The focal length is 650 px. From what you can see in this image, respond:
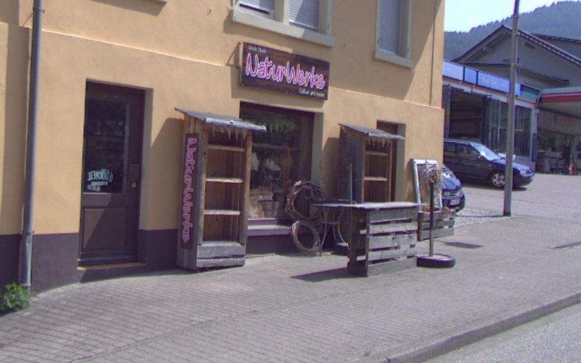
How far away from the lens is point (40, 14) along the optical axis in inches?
254

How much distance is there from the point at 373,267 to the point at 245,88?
9.45ft

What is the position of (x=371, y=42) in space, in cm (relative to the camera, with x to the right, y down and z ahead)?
(134, -229, 1153)

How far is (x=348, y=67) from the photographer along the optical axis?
11049mm

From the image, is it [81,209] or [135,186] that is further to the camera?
[135,186]

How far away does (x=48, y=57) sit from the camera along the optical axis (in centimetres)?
670

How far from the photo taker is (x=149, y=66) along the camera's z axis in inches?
306

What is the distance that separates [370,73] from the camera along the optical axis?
11559 mm

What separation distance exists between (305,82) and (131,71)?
326 centimetres

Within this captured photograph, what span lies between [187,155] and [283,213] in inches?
104

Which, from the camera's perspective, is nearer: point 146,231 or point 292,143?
point 146,231

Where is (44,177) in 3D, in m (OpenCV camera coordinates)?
(-2.66, -0.04, 6.73)

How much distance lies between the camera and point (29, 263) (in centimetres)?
650

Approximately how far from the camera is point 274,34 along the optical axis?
954 cm

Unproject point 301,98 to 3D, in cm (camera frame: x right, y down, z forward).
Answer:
(15, -122, 1004)

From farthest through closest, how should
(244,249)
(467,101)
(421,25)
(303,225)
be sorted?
(467,101)
(421,25)
(303,225)
(244,249)

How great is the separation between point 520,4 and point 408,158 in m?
6.35

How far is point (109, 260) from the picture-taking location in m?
7.59

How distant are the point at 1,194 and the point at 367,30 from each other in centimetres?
714

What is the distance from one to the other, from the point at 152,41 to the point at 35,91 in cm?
184

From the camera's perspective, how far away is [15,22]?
20.9 feet

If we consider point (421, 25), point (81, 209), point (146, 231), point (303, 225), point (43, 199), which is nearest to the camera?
point (43, 199)

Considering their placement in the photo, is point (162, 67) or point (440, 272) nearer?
point (162, 67)
